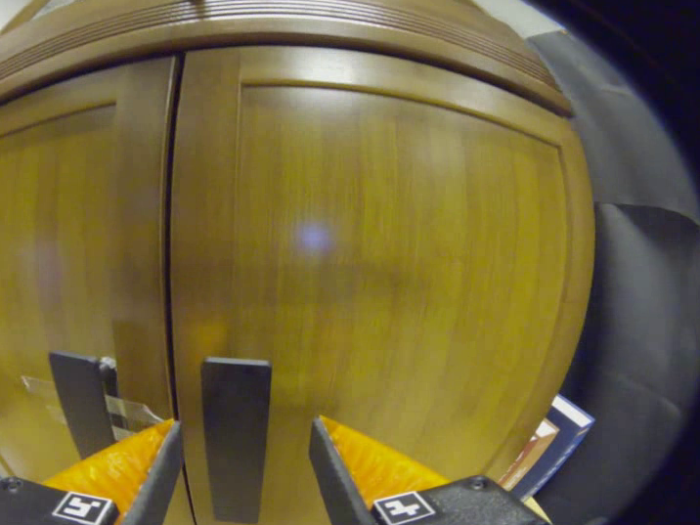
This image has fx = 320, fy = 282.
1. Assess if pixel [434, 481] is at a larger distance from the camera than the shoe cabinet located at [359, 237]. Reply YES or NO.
NO
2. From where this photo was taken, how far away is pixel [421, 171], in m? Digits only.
0.158
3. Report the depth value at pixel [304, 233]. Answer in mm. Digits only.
148
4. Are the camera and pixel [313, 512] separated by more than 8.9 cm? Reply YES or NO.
YES
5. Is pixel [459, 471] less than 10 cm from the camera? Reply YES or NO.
NO
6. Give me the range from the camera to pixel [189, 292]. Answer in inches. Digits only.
5.4
